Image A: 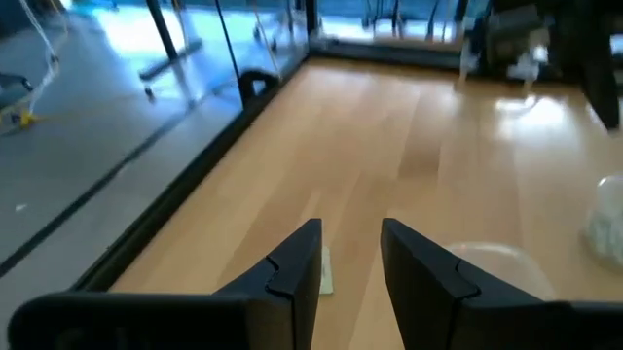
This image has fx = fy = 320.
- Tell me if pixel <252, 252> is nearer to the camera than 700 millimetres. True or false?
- True.
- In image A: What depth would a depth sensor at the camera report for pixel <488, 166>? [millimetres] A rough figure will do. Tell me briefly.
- Its depth is about 409 millimetres.
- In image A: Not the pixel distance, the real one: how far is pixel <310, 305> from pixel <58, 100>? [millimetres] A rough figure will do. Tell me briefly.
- That's roughly 2433 millimetres.
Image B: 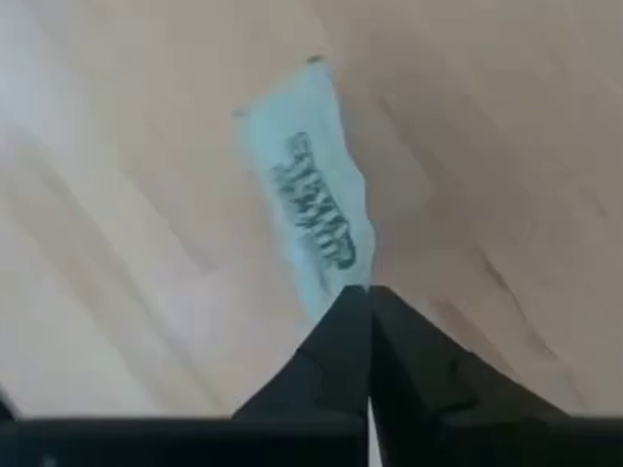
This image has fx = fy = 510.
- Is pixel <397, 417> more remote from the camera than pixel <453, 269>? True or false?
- False.
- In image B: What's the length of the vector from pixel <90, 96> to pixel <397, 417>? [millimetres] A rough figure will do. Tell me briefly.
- That's roughly 117 millimetres.
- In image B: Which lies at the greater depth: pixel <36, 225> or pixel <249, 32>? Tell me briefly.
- Farther: pixel <36, 225>
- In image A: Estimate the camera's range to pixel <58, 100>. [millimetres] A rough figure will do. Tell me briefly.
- The depth is 1889 millimetres.
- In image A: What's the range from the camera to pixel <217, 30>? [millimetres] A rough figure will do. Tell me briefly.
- Roughly 2545 millimetres from the viewpoint.
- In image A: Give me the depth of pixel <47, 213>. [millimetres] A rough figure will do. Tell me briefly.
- Pixel <47, 213> sits about 1263 millimetres away.
